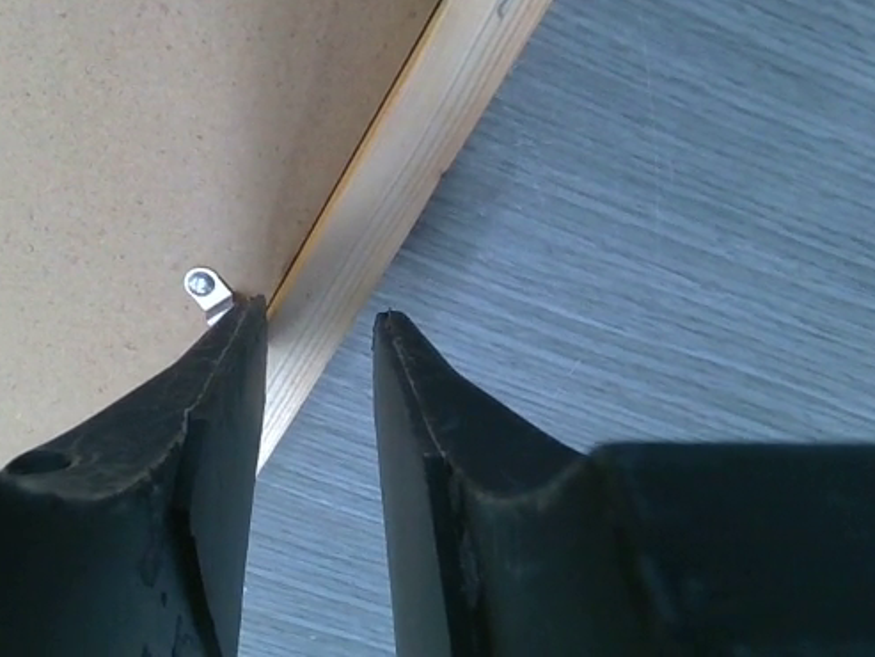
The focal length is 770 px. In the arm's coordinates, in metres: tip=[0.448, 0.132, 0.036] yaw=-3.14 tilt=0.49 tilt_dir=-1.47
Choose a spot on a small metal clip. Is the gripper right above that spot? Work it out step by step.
Small metal clip: at (206, 288)
Where the gripper would land: (316, 304)
Offset right in the image ~ -0.025 m
Offset up in the image ~ -0.004 m
Image right, in the arm's axes = (cos(yaw), sin(yaw)) = (cos(-3.14), sin(-3.14)) = (-1.000, -0.002)
Image up, in the arm's axes = (-sin(yaw), cos(yaw)) = (0.002, -1.000)
Move = offset right * image right + offset up * image up = -0.025 * (-1.000, -0.002) + (-0.004) * (0.002, -1.000) = (0.025, 0.004) m
Goal = tip + move = (0.448, 0.132) + (0.025, 0.004) = (0.473, 0.136) m
Length of the move = sqrt(0.025**2 + 0.004**2) = 0.025 m
Lined up (within 0.02 m)? 0.025 >= 0.02, so no
